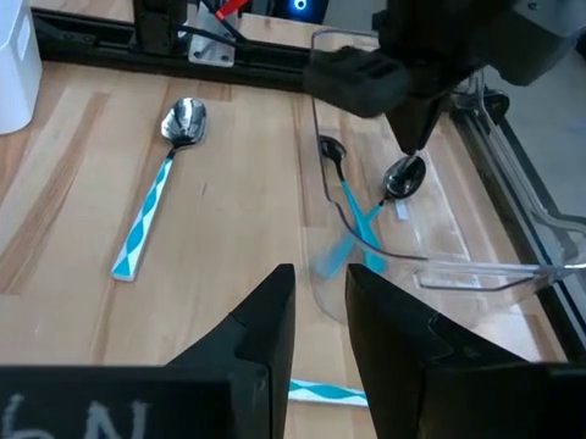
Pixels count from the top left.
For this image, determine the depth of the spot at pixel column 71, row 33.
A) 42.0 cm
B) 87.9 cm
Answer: A)
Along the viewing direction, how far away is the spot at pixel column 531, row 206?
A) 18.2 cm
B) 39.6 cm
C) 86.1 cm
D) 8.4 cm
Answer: B)
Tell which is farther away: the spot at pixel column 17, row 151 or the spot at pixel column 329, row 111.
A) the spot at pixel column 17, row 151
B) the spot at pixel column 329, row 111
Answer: B)
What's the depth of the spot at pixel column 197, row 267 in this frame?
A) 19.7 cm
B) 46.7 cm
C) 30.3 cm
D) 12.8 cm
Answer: C)
